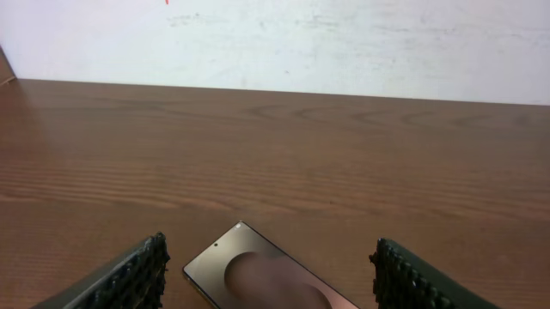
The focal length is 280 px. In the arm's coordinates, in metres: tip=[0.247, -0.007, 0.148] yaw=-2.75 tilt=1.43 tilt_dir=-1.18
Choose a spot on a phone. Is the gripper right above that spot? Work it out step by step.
Phone: pixel (243, 273)
Where the gripper would land: below the picture
Offset right in the picture ≈ -0.022 m
Offset up in the picture ≈ 0.086 m
Picture right, in the arm's axes = (cos(yaw), sin(yaw)) = (cos(-2.75), sin(-2.75)) = (-0.924, -0.382)
Picture up, in the arm's axes = (-sin(yaw), cos(yaw)) = (0.382, -0.924)
Move = offset right × picture right + offset up × picture up = -0.022 × (-0.924, -0.382) + 0.086 × (0.382, -0.924) = (0.053, -0.071) m
New position = tip + move = (0.247, -0.007) + (0.053, -0.071) = (0.300, -0.078) m
Distance to move = √(0.053² + (-0.071)²) = 0.089 m
Lined up (within 0.02 m)? 0.089 ≥ 0.02, so no
